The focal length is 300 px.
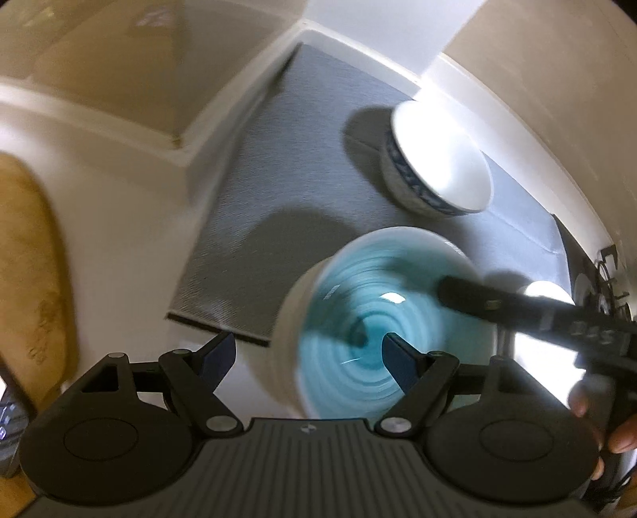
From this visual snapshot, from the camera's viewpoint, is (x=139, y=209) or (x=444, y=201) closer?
(x=139, y=209)

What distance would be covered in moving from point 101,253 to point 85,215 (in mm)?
34

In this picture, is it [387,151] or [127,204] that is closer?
[127,204]

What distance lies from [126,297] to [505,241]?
38.9 cm

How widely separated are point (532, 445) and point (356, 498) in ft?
0.135

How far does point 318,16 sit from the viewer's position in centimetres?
22.8

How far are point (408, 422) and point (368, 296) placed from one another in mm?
103

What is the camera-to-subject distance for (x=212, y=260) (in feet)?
0.608

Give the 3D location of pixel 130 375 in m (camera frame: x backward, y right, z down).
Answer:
(-0.075, -0.057, 0.034)

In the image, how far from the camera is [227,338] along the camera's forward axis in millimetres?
122

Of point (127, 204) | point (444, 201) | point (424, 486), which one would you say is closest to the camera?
point (424, 486)

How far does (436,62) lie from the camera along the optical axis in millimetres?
341

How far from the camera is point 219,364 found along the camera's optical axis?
111 millimetres

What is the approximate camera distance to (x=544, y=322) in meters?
0.102

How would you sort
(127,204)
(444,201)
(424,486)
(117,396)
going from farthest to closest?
(444,201) > (127,204) > (117,396) > (424,486)

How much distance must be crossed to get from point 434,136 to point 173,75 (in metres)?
0.238

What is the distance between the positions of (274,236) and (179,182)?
0.076 metres

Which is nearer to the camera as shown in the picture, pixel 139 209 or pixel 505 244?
pixel 139 209

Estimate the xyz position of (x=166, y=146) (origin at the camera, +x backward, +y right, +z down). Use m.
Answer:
(-0.146, -0.086, -0.070)

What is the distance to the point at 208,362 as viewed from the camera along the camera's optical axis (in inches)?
4.01

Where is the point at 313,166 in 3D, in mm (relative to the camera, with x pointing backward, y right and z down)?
(-234, -1, -82)

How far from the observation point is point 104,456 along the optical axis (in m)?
0.041

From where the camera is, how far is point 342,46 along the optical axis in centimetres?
25.1
